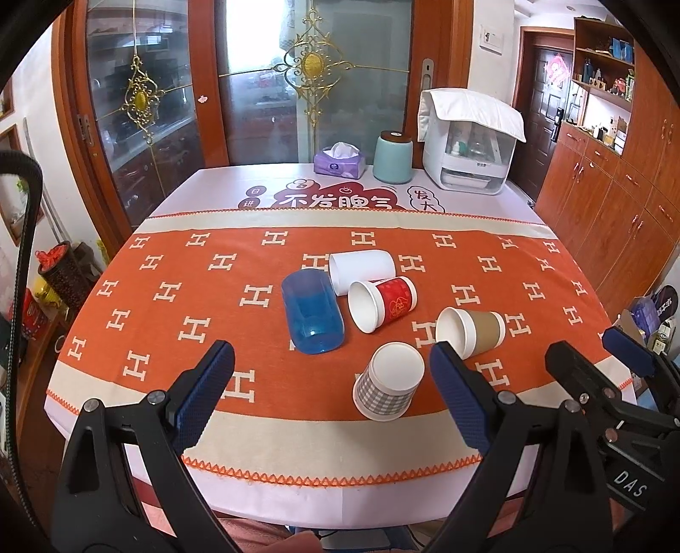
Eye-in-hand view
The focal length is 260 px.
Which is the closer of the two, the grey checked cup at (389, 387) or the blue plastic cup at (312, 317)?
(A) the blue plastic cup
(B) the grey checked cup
(B) the grey checked cup

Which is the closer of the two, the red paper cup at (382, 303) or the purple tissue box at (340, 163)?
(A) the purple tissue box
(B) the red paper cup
(B) the red paper cup

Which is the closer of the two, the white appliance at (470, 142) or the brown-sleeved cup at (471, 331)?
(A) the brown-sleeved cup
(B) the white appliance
(A) the brown-sleeved cup

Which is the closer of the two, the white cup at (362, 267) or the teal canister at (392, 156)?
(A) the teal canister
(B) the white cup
(B) the white cup

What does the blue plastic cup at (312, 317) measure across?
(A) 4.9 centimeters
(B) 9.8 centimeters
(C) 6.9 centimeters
(C) 6.9 centimeters

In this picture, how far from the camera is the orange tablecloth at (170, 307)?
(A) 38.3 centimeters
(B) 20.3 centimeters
(A) 38.3 centimeters

